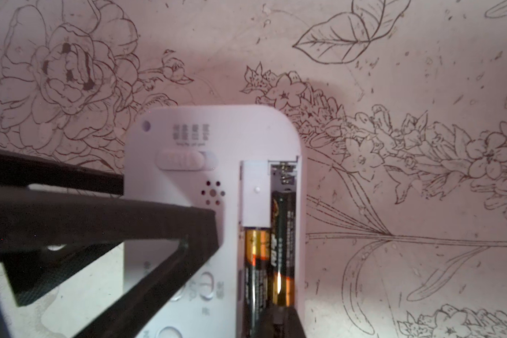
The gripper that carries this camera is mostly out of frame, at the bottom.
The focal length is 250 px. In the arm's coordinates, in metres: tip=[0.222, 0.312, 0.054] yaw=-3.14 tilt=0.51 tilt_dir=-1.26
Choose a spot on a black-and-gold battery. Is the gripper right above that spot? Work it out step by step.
Black-and-gold battery: at (284, 249)
Spot straight below the gripper: (279, 324)
Gap right in the picture ≈ 0.001 m
Gap up in the picture ≈ 0.027 m
Picture right, in the arm's axes = (cos(yaw), sin(yaw)) = (cos(-3.14), sin(-3.14)) = (-1.000, -0.002)
Picture up, in the arm's axes = (-sin(yaw), cos(yaw)) = (0.002, -1.000)
Move = gap right · picture right + gap up · picture up = 0.001 · (-1.000, -0.002) + 0.027 · (0.002, -1.000) = (-0.001, -0.027) m
Goal = tip + move = (0.222, 0.312) + (-0.001, -0.027) = (0.221, 0.285) m
Length of the move = √((-0.001)² + (-0.027)²) = 0.027 m
Lined up (within 0.02 m)? 0.027 ≥ 0.02, so no
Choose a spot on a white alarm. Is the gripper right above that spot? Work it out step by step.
White alarm: at (225, 139)
Spot straight below the gripper: (279, 324)
Gap right in the picture ≈ -0.022 m
Gap up in the picture ≈ 0.067 m
Picture right, in the arm's axes = (cos(yaw), sin(yaw)) = (cos(-3.14), sin(-3.14)) = (-1.000, -0.002)
Picture up, in the arm's axes = (-sin(yaw), cos(yaw)) = (0.002, -1.000)
Move = gap right · picture right + gap up · picture up = -0.022 · (-1.000, -0.002) + 0.067 · (0.002, -1.000) = (0.022, -0.067) m
Goal = tip + move = (0.222, 0.312) + (0.022, -0.067) = (0.244, 0.245) m
Length of the move = √(0.022² + (-0.067)²) = 0.071 m
Lined up (within 0.02 m)? 0.071 ≥ 0.02, so no
